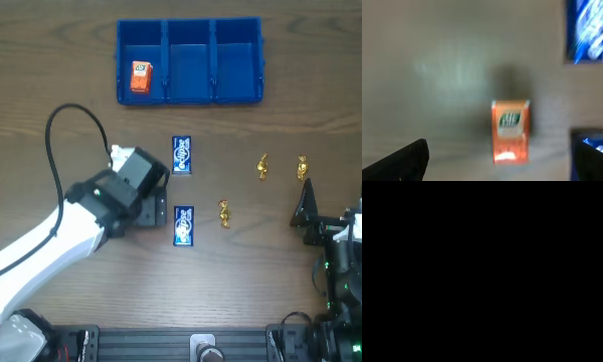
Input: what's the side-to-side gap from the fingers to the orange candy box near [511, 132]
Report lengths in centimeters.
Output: right 0.9
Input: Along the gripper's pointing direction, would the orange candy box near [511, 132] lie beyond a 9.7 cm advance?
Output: no
